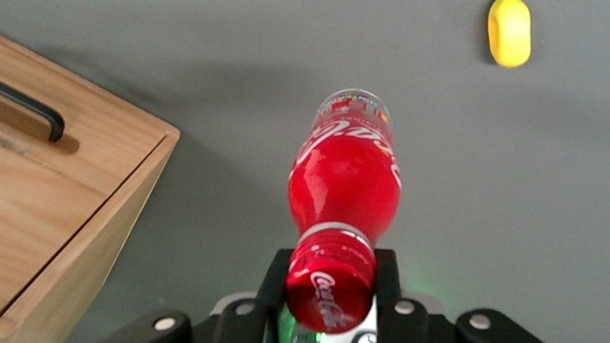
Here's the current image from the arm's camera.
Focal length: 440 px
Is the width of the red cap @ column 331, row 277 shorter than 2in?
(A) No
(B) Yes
B
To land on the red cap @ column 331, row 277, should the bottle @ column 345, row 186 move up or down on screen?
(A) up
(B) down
B
